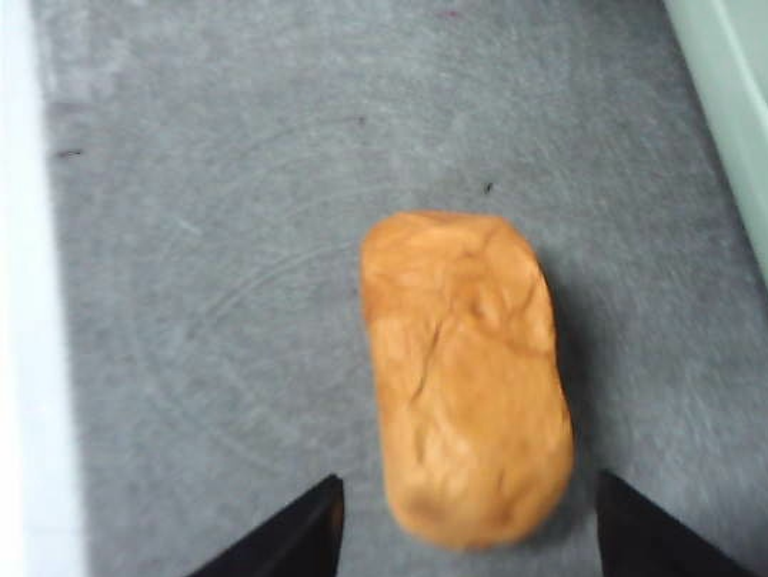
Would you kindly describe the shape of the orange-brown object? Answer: It is oblong with rounded ends.
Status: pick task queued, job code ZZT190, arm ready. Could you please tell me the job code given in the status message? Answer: The job code is ZZT190.
Along the line the hand is pointing, how far ahead of the fingertips does the potato at (466, 374) lie? Use centimeters. Return JSON. Answer: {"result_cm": 3.4}
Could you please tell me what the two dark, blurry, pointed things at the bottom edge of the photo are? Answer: Gripper fingers
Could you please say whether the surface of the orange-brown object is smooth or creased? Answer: Its surface is creased.
What's the left-right and up-down distance between where the gripper is pointing and the potato at (466, 374)? Use centimeters. Return JSON. Positive means right and up. Answer: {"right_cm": -0.1, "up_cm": 1.0}
